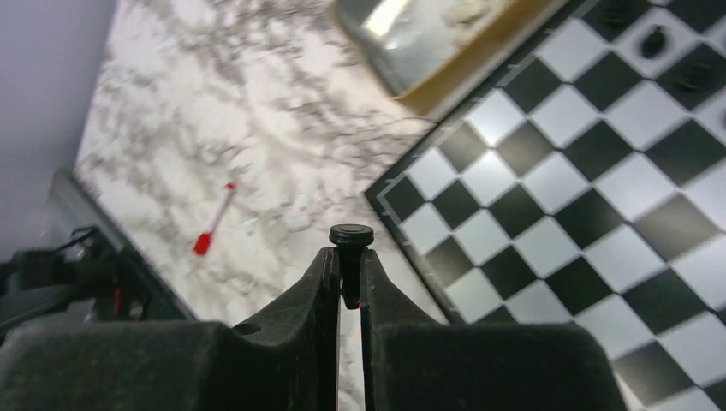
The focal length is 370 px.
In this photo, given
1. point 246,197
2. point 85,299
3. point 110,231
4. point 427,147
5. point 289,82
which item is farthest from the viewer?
point 110,231

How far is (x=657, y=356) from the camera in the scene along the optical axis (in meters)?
0.224

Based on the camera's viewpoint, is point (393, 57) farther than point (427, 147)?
Yes

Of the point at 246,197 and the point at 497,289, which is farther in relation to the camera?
the point at 246,197

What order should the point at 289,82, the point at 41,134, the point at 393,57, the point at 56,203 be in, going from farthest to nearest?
the point at 56,203 → the point at 41,134 → the point at 289,82 → the point at 393,57

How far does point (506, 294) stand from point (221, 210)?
0.337m

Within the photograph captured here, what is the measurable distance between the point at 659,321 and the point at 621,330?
21 mm

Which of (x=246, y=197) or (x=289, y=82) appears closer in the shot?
(x=289, y=82)

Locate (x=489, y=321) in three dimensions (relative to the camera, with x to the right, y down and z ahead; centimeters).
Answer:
(9.2, 8.5, 27.5)

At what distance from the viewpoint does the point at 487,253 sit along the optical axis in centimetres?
27.7

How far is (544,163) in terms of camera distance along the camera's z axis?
0.257 meters

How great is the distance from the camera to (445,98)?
0.310 m

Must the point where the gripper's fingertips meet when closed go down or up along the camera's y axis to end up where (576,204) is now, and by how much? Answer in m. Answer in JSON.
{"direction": "up", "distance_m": 0.021}

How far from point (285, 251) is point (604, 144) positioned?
1.001ft

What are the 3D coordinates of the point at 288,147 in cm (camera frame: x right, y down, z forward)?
(-8.2, -6.5, 40.3)

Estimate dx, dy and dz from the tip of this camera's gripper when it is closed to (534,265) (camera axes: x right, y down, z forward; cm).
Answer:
(12.4, 2.2, 11.0)

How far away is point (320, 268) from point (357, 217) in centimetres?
23.9

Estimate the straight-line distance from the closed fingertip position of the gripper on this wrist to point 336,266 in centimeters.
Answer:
2.8

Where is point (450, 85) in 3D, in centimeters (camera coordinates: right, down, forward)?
(6.8, -9.8, 29.6)

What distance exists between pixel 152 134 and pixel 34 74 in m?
0.271

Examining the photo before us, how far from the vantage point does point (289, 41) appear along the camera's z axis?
40.5 centimetres

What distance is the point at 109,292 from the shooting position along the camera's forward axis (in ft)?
1.849

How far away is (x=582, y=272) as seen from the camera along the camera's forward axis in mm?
244

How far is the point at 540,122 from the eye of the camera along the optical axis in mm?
259

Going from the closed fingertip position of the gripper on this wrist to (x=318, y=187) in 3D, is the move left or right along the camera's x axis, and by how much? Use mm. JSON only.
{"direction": "left", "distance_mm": 42}

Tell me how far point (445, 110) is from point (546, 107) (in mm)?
81

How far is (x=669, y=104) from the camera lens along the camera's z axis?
222mm
